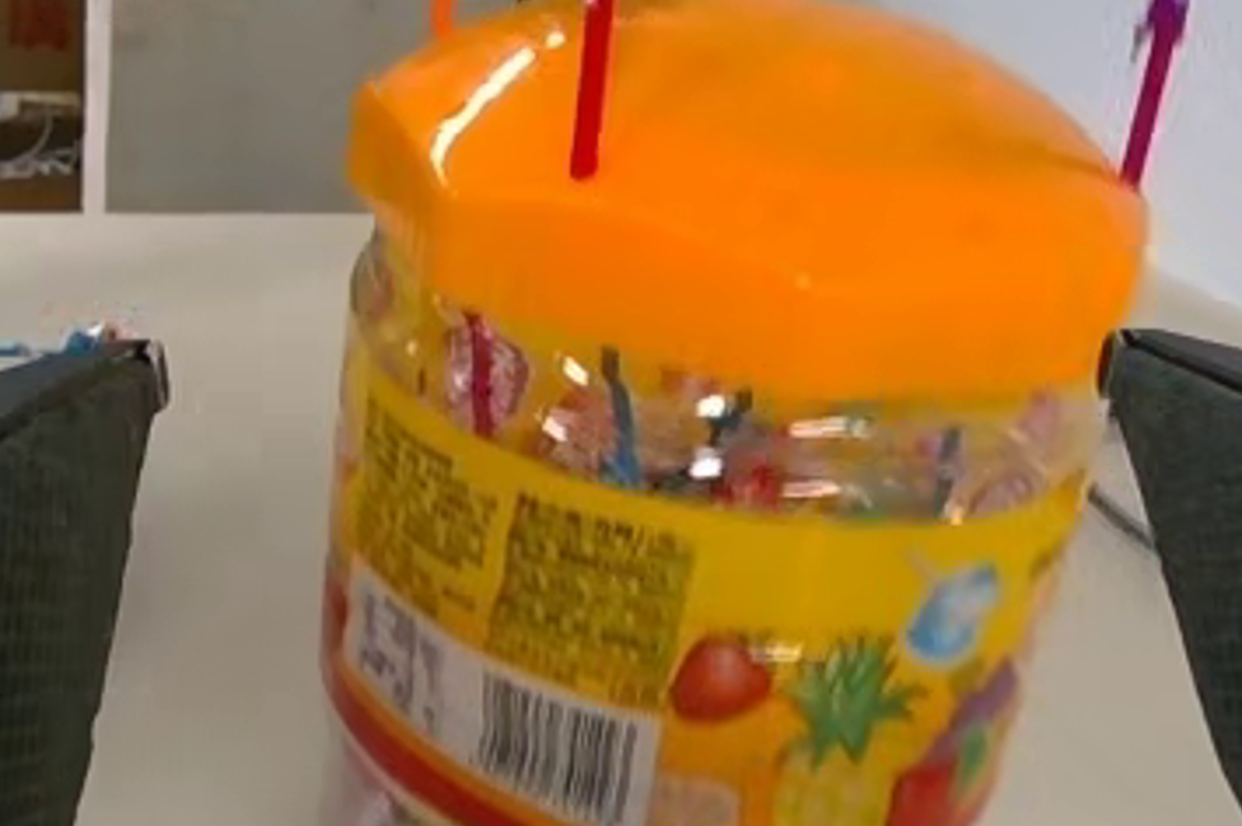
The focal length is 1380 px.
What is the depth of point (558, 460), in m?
0.21
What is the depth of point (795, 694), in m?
0.21
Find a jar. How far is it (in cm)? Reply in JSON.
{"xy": [718, 432], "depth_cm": 19.9}
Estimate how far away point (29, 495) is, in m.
0.08
